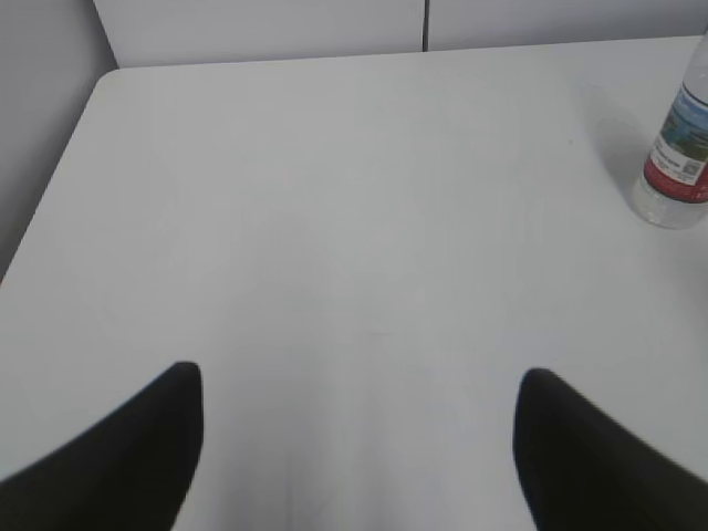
[request] Can you tell how far the bottle @ (x=680, y=155) is from the camera, in millimetres? Answer in JSON.
[reply] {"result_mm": 406}
[request] How far from the camera would you say the surface at (x=347, y=170) is, in millimetres? Answer in JSON.
[reply] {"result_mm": 533}
[request] If I drew a straight line from the bottle @ (x=680, y=155) to the surface at (x=554, y=330), how long would it be, in millimetres? Answer in JSON.
[reply] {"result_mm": 160}
[request] What's the camera's distance to the surface at (x=347, y=260), in millimetres? Answer in JSON.
[reply] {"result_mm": 452}
[request] Now find how far the surface at (x=207, y=445) is from the surface at (x=247, y=220). [millimetres] Answer in JSON.
[reply] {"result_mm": 205}
[request] What distance is there between the surface at (x=382, y=237) and the surface at (x=434, y=435), in millimetres? Answer in JSON.
[reply] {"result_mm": 178}
[request] How far into the scene is the surface at (x=382, y=237), counting from the camera, in millimetres? Answer in JSON.
[reply] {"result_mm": 468}
[request] I wonder if the surface at (x=434, y=435) is further away from the camera than the surface at (x=247, y=220). Answer in JSON.
[reply] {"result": false}
